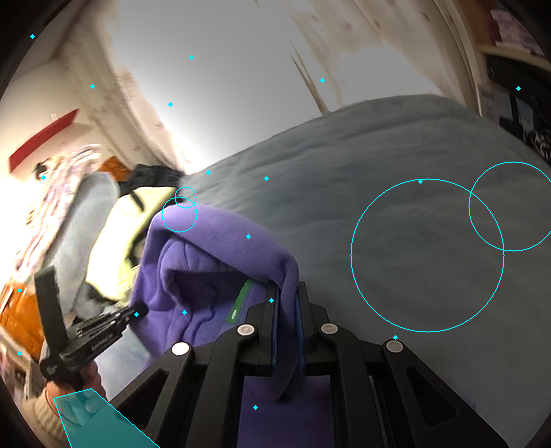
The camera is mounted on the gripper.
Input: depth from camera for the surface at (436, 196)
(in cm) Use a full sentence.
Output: The surface at (436, 196) sits 32.6 cm from the camera.
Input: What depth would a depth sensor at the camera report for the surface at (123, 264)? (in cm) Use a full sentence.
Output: The camera sees the surface at (123, 264) at a depth of 47.5 cm.
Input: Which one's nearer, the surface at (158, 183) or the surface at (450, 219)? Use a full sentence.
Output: In this photo, of the surface at (158, 183) and the surface at (450, 219), the one closer to the camera is the surface at (450, 219).
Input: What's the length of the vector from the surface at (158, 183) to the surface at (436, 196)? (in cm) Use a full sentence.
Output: The distance separating the surface at (158, 183) and the surface at (436, 196) is roughly 163.6 cm.
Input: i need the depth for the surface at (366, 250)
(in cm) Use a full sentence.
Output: The range from the camera to the surface at (366, 250) is 34.5 cm.
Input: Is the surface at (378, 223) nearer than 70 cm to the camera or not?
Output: yes
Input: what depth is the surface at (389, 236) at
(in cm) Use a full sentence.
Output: From the viewpoint of this photo, the surface at (389, 236) is 33.7 cm away.
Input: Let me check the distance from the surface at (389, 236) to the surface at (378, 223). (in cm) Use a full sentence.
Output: The surface at (378, 223) lies at a distance from the surface at (389, 236) of about 4.0 cm.
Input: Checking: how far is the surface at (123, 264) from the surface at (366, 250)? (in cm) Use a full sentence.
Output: The real-world distance between the surface at (123, 264) and the surface at (366, 250) is approximately 61.0 cm.
